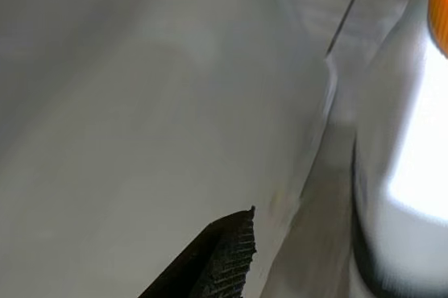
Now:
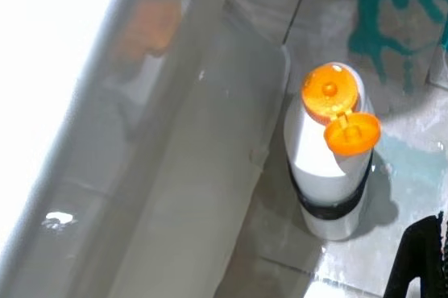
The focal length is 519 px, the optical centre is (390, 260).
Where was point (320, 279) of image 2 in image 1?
out of view
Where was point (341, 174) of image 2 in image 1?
out of view
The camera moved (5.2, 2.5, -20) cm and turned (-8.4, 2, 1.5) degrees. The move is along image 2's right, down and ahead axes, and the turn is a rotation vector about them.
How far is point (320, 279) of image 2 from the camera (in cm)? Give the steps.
In image 1: out of view, so can't triangulate
Depth by eye ≈ 53.6 cm
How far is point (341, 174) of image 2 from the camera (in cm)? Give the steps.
In image 1: out of view, so can't triangulate
Depth by eye ≈ 32.5 cm
